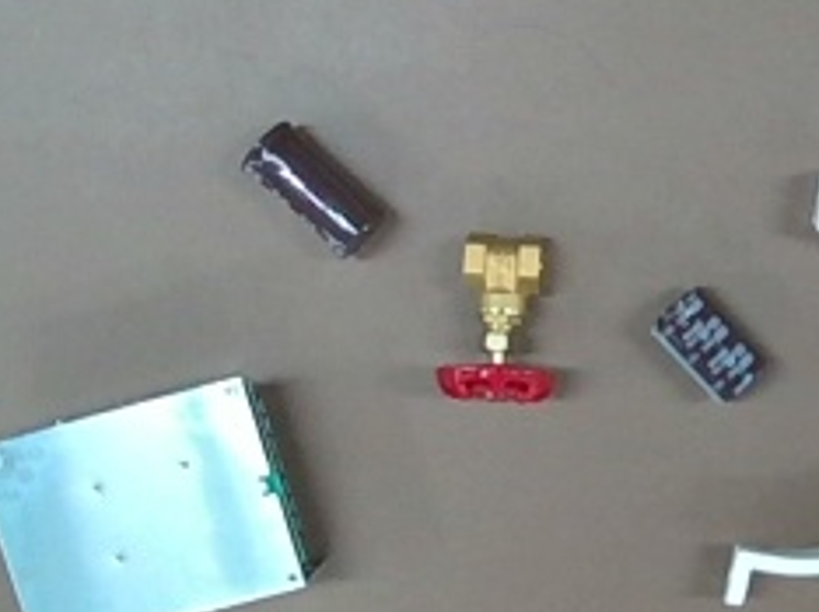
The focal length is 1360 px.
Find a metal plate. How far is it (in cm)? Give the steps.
Position in the image: (141, 515)
Endpoints: (4, 553), (285, 478)
Size in pixels = sqrt((285 - 4)^2 + (553 - 478)^2) = 291 px
Physical size: about 13.3 cm
Distance from the camera = focal length * physical size / size in pixels = 1360 * 13.3 / 291 = 62.2 cm
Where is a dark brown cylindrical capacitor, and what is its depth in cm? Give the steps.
Position in the image: (288, 162)
Endpoints: (260, 138), (370, 235)
Size in pixels = sqrt((370 - 260)^2 + (235 - 138)^2) = 147 px
Physical size: about 6.4 cm
Distance from the camera = focal length * physical size / size in pixels = 1360 * 6.4 / 147 = 59.2 cm
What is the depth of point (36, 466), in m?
0.600
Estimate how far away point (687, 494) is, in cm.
63.0
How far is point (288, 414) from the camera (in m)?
0.633
